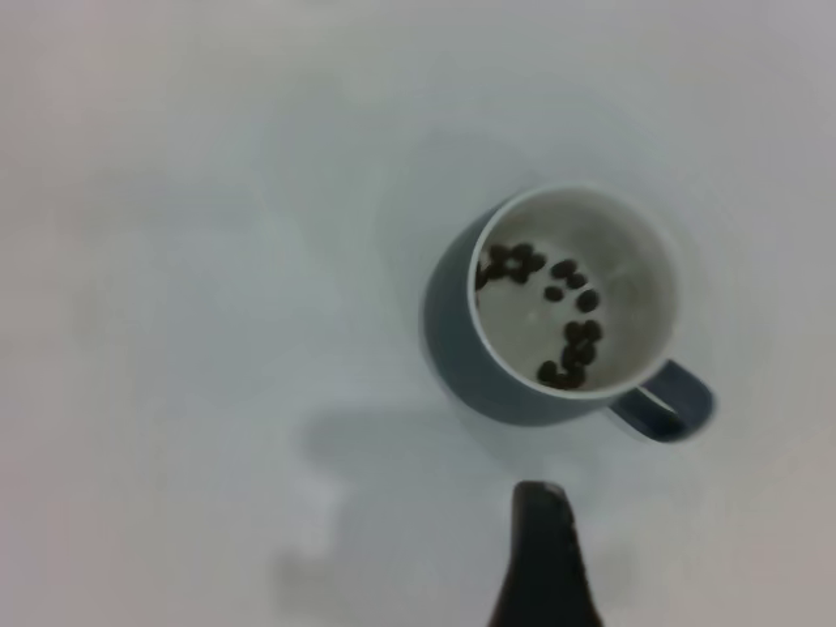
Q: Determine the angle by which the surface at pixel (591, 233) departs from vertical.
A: 12°
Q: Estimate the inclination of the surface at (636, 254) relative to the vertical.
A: 21°
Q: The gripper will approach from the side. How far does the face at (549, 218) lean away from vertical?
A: 8°
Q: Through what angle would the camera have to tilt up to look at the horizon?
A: 81°
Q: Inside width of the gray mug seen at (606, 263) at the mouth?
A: 2.8 inches
